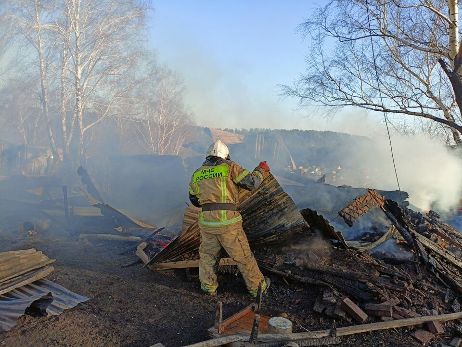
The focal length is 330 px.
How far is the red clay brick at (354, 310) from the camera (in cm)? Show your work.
Edges: (341, 300), (365, 321)
Physical size ≈ 33.7 cm
Size in the image = √((365 - 341)² + (321 - 300)²) = 32 px
Distance from the camera = focal length · physical size / size in the image = 330 · 33.7 / 32 = 347.5 cm
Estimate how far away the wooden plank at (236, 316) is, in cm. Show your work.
Edges: (222, 323), (254, 306)
Physical size ≈ 37.7 cm
Size in the image = √((254 - 222)² + (323 - 306)²) = 36 px
Distance from the camera = focal length · physical size / size in the image = 330 · 37.7 / 36 = 345.6 cm
